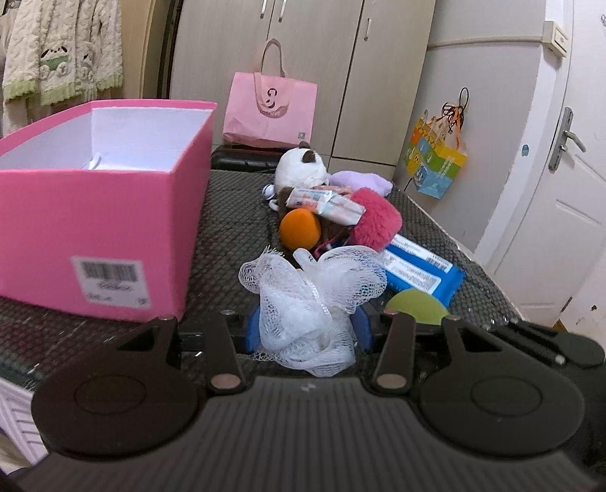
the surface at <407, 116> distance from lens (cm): 117.6
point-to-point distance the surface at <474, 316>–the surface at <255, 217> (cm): 26.5
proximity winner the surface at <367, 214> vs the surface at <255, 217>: surface at <367, 214>
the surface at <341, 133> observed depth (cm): 115.9
